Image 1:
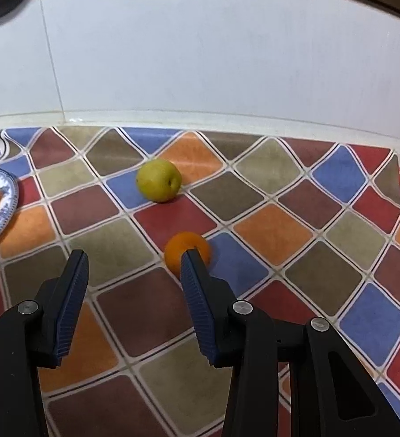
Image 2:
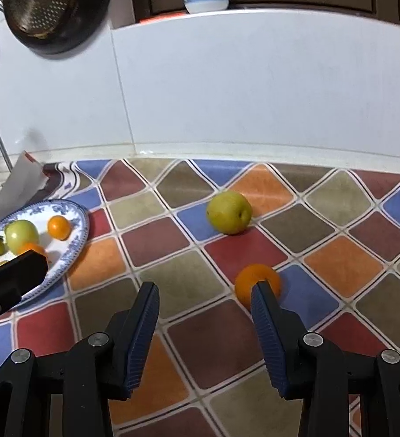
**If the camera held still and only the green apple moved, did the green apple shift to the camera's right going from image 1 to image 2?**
yes

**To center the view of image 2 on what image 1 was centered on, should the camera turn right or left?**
right

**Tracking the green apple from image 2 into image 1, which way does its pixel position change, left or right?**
left

